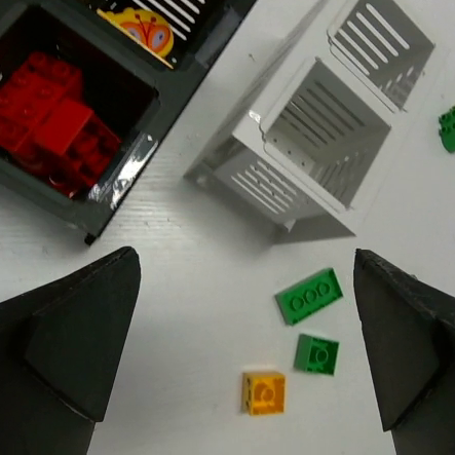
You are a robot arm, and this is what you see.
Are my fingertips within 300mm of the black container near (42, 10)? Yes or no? Yes
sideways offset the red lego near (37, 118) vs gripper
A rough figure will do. About 119mm to the left.
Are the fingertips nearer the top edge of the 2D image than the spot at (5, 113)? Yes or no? No.
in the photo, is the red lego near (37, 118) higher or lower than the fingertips In the photo, the red lego near (37, 118) appears higher than the fingertips.
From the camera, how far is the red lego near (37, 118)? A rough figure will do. It's about 222mm away.
